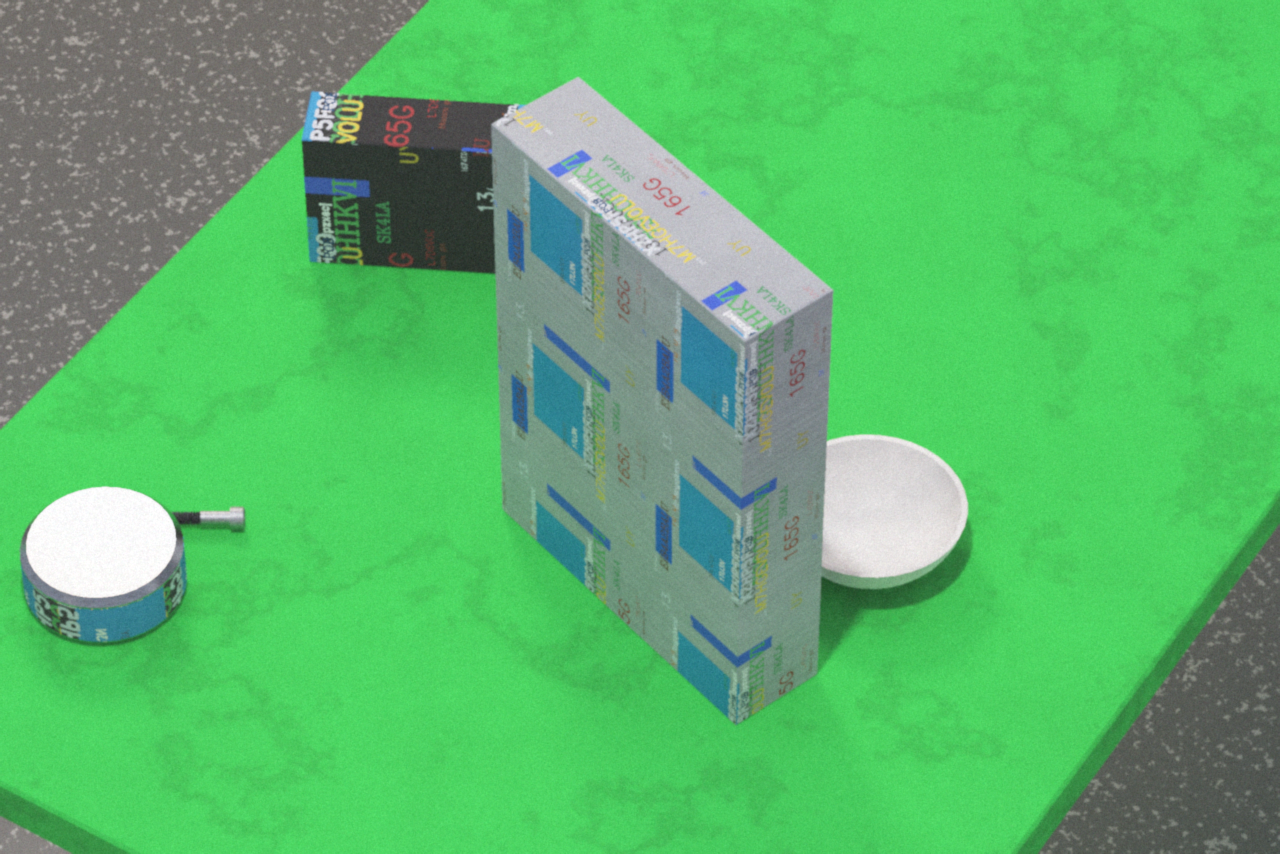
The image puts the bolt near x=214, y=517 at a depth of two hundred fifty-six centimetres.
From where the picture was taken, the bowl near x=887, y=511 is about two hundred fifty-seven centimetres away.
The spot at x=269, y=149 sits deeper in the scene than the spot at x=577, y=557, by one hundred thirty-five centimetres.
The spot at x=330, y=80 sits three hundred ninety-three centimetres from the camera.
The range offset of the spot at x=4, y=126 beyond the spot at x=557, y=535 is one hundred thirty-six centimetres.
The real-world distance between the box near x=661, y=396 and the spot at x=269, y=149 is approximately one hundred fifty-five centimetres.
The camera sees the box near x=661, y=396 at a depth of two hundred thirty-seven centimetres.
